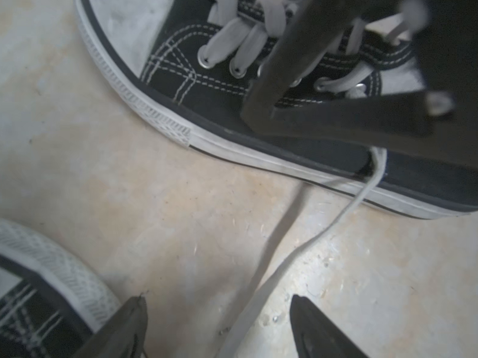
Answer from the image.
Exercise: find the lateral displacement from the fingertips to the shoe at pixel x=161, y=43. Tell me briefly.
Answer:
2.4 centimetres to the left, more or less.
Please report the up or down distance, in the wrist camera image, between the gripper's pointing line and the shoe at pixel x=161, y=43. Tell me briefly.
Answer:
You need 10.2 centimetres up.
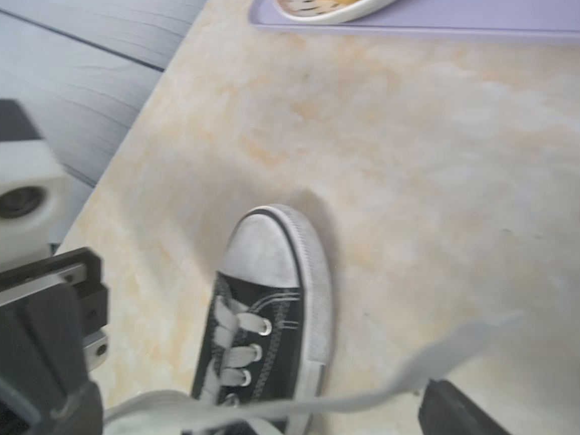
Exercise: find the lateral displacement from the fingertips to the scuffed grey-white toe cap at pixel x=259, y=258. Tell me briefly.
Answer:
0.7 centimetres to the left, more or less.
